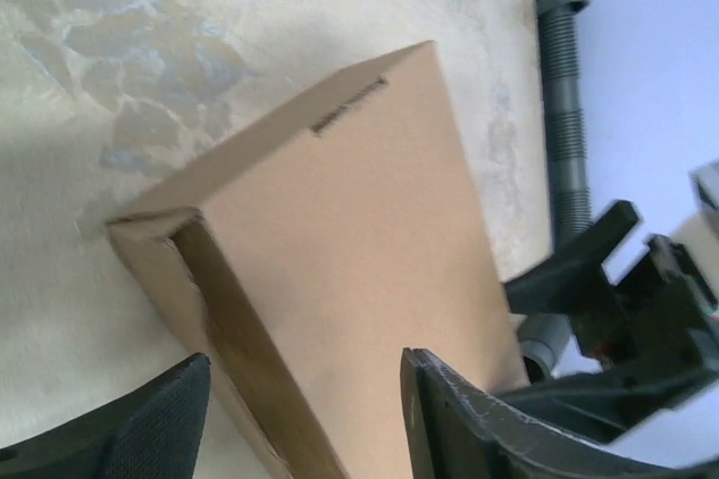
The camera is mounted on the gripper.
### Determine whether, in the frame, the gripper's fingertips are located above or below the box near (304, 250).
Below.

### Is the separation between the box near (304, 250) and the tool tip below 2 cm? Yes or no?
No.

